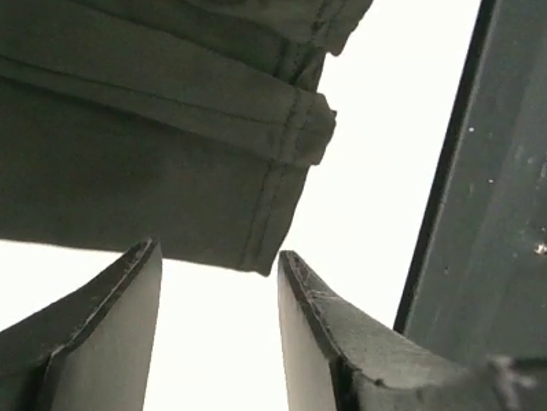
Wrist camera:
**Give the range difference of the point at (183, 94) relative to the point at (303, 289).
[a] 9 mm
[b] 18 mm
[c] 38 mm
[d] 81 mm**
d

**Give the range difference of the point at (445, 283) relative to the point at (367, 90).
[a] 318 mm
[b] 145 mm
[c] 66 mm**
c

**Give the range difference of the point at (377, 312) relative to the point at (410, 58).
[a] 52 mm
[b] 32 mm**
a

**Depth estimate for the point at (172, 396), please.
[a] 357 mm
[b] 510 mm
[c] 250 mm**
c

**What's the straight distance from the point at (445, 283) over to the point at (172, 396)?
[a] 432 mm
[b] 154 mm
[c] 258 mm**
b

